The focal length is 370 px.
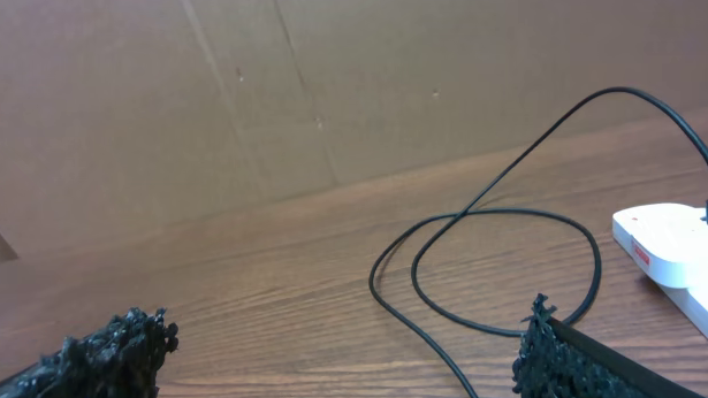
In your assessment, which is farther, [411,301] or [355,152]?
[355,152]

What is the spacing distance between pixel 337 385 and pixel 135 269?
18.68 inches

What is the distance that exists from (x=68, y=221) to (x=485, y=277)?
33.97 inches

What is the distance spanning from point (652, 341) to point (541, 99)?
0.40 meters

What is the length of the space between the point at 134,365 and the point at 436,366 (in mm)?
257

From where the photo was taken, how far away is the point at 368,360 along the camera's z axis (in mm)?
316

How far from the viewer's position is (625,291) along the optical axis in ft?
0.98

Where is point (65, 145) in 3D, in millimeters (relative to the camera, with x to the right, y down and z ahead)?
(-562, -104, 705)

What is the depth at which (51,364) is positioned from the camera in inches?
2.45

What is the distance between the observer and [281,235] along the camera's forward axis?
56.5 cm

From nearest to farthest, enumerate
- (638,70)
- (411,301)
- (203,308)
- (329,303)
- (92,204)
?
(411,301) < (329,303) < (203,308) < (638,70) < (92,204)

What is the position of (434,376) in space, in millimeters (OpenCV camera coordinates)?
(61, 135, 285)

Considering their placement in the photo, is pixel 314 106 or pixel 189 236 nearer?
pixel 314 106

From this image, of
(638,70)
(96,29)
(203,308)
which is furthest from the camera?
(96,29)

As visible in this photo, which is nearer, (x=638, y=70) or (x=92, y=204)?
(x=638, y=70)

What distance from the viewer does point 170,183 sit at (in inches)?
28.07

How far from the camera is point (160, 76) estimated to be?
0.62 metres

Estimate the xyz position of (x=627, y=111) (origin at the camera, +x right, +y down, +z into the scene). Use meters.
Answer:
(0.403, -0.130, 0.552)

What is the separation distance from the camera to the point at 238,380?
339mm

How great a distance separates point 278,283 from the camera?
1.496 feet

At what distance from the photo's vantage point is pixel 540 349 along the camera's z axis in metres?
0.09

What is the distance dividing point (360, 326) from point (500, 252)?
0.526 feet

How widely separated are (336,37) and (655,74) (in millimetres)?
456
